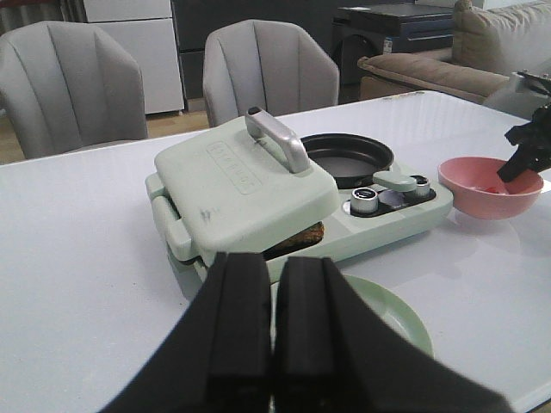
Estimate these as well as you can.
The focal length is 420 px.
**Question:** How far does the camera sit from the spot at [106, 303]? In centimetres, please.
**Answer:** I'd estimate 48.3 cm.

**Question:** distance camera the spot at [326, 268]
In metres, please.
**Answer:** Somewhere near 0.107 m.

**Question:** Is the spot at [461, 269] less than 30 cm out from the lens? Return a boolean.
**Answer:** false

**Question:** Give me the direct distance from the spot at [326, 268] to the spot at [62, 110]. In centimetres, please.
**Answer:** 174.9 cm

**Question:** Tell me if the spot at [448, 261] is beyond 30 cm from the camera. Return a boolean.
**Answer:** true

